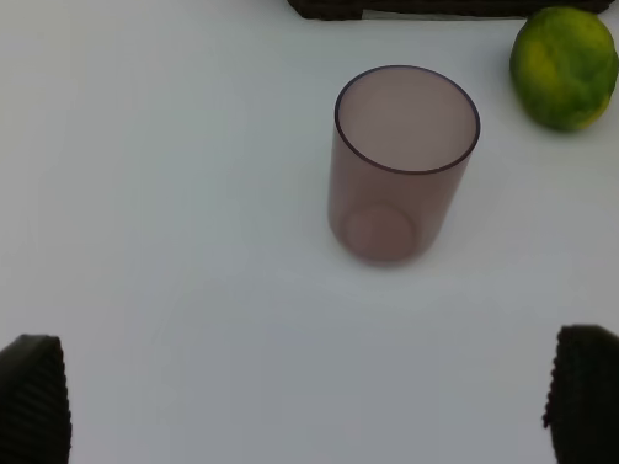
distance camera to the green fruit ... 0.430 meters
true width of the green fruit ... 0.064 meters
